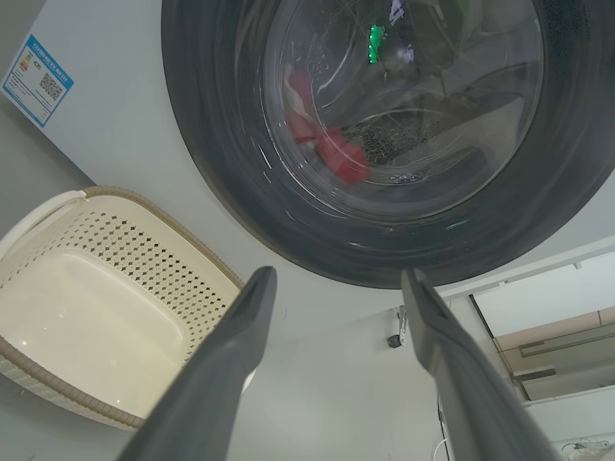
Query: Say which is nearer to the lens: the spot at pixel (526,123) or the spot at pixel (239,237).
Result: spot at pixel (526,123)
Query: what depth is the spot at pixel (33,424) at
(in cm) Round it.
Result: 35
Query: Please report the distance between the lens and the spot at pixel (52,96). (in cm) Round it.
Result: 38
